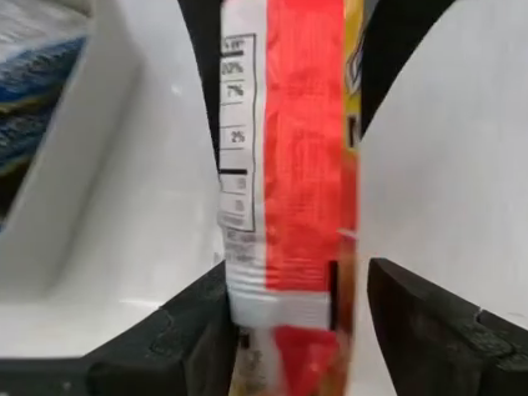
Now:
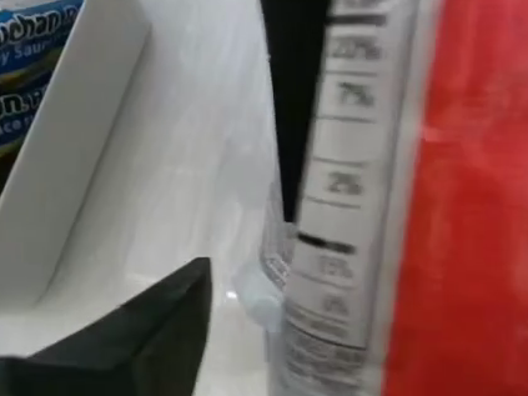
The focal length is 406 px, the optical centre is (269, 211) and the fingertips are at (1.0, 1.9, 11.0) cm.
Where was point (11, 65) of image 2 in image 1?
[30, 93]
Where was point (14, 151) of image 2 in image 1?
[26, 163]
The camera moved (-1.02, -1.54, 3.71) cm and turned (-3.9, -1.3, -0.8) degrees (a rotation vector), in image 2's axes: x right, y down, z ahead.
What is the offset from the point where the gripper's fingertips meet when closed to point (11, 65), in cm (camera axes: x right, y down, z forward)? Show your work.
Match in image 1: (30, 93)
Lens distortion: small
With the camera's turn undone = (30, 93) rotated by (3.9, 1.3, 0.8) degrees = (39, 61)
Disparity in x = 39 - 11 = 28 px
Pixels from centre = 39 - 269 = -230 px
Depth = (focal length · move right - pixels from centre · move ahead) / disparity = (406 · (-1.02) - (-230) · 3.71) / 28 = (-414.12 - (-853.3)) / 28 = 439.18 / 28 = 15.7 cm
Right of the camera = (x - centre x) · depth / focal length = (11 - 269) · 15.7 / 406 = -10.0 cm
Down from the camera = (y - centre y) · depth / focal length = (65 - 211) · 15.7 / 406 = -5.6 cm
Offset = (right, down, depth) - fingertips = (-10.0, -5.6, 15.7) - (1.0, 1.9, 11.0) = (-11.0, -7.5, 4.7) cm
Between the fingers? no
